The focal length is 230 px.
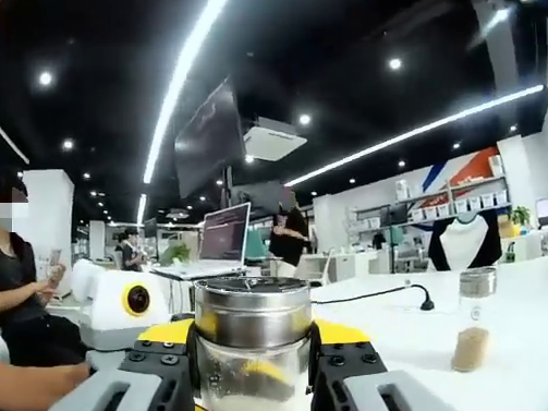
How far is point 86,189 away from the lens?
4645 millimetres

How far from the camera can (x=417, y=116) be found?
3.240 meters

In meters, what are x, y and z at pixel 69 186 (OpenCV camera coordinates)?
(-4.565, -0.509, 3.638)

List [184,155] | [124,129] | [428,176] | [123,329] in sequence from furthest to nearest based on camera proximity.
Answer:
[428,176] > [124,129] > [184,155] > [123,329]

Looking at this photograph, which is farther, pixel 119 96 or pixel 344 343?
pixel 119 96

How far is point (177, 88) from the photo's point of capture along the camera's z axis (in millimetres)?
2012

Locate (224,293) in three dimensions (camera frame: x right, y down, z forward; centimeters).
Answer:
(-1.8, 3.4, 8.2)

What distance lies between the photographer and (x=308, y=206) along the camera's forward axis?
597.8 cm

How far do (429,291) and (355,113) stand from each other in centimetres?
344.9

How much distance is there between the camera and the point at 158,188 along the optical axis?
5.366 meters

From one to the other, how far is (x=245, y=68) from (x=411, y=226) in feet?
14.603

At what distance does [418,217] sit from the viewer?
431.4 cm

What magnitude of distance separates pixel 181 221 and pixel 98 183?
98.84 inches

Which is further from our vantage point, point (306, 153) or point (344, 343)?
point (306, 153)

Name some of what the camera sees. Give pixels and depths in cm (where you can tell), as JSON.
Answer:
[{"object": "monitor", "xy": [223, 232], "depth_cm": 92.8}, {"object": "white counter", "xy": [528, 339]}, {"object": "dark ceiling", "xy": [343, 23]}]

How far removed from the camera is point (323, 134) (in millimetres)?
3994

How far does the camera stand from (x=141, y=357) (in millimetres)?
56

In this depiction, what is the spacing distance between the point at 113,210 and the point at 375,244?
6947 mm
